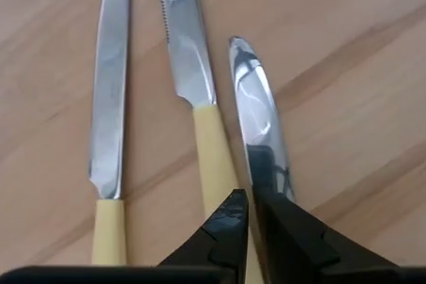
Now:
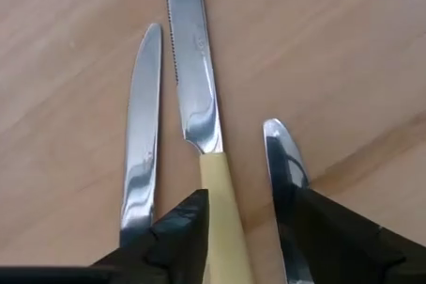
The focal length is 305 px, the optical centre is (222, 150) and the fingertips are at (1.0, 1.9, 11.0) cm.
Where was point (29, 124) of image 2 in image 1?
out of view
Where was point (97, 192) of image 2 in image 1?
[64, 124]
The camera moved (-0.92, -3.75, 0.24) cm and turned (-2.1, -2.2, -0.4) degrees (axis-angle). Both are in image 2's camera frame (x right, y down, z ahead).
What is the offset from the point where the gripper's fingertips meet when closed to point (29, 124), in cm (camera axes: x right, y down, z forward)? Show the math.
In image 1: out of view, so can't triangulate
Depth ~ 14.3 cm
Right of the camera = (x - centre x) * depth / focal length = (29 - 222) * 14.3 / 305 = -9.0 cm
Down from the camera = (y - centre y) * depth / focal length = (124 - 150) * 14.3 / 305 = -1.2 cm
Offset = (right, down, depth) - fingertips = (-9.0, -1.2, 14.3) - (1.0, 1.9, 11.0) = (-10.0, -3.1, 3.3) cm
Between the fingers? no
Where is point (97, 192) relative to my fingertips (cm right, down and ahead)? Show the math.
In image 1: (64, 124)
Lens distortion: small
With the camera's turn undone = (64, 124) rotated by (2.1, 2.2, 0.4) degrees = (78, 112)
Shift in y = 112 - 192 = -80 px
Pixels from centre = 112 - 150 = -38 px
Depth = (focal length * move down - pixels from centre * move ahead) / shift = (305 * (-3.75) - (-38) * 0.24) / (-80) = (-1143.75 - (-9.12)) / (-80) = -1134.63 / (-80) = 14.2 cm
Right of the camera = (x - centre x) * depth / focal length = (97 - 222) * 14.2 / 305 = -5.8 cm
Down from the camera = (y - centre y) * depth / focal length = (192 - 150) * 14.2 / 305 = 2.0 cm
Offset = (right, down, depth) - fingertips = (-5.8, 2.0, 14.2) - (1.0, 1.9, 11.0) = (-6.8, 0.1, 3.2) cm
Between the fingers? no
